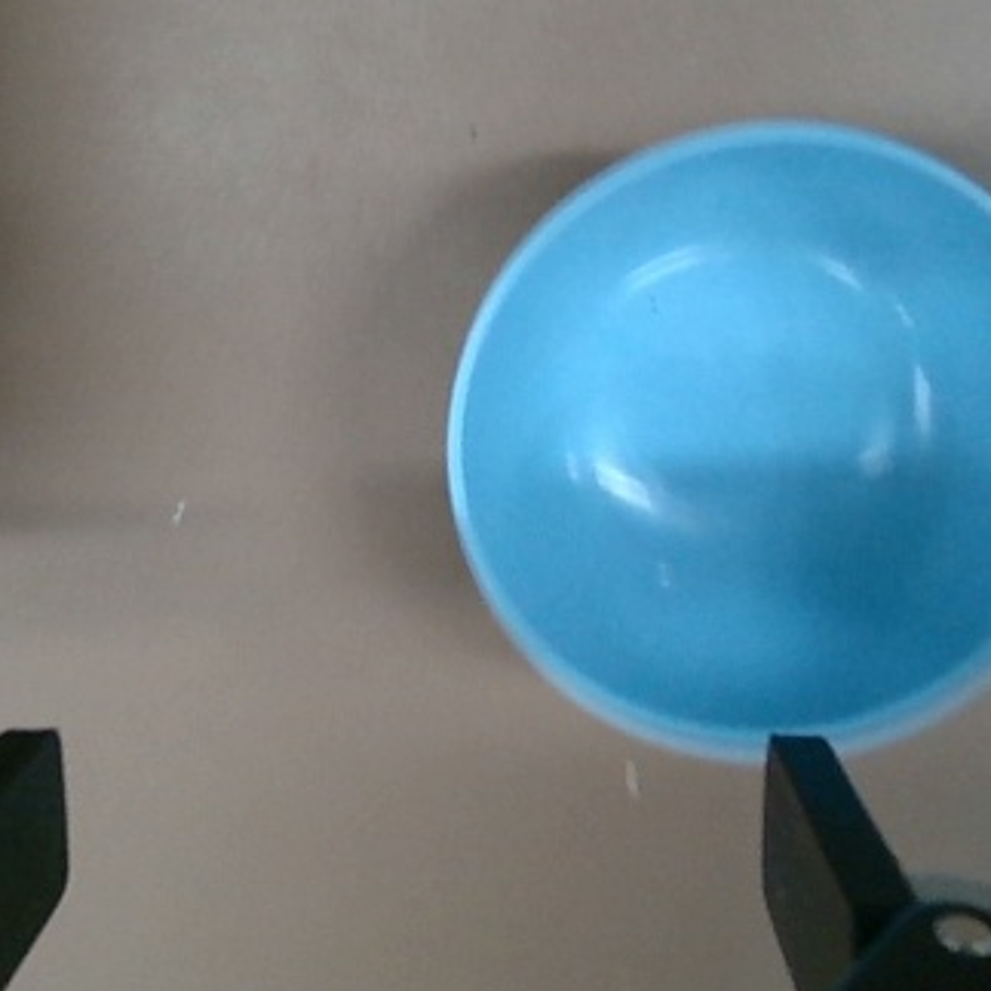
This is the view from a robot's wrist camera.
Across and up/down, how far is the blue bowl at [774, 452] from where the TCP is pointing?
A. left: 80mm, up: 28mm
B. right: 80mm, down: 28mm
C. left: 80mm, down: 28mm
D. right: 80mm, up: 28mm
D
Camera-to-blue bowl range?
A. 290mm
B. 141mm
A
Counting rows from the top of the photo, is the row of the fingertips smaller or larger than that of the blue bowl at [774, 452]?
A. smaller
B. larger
B
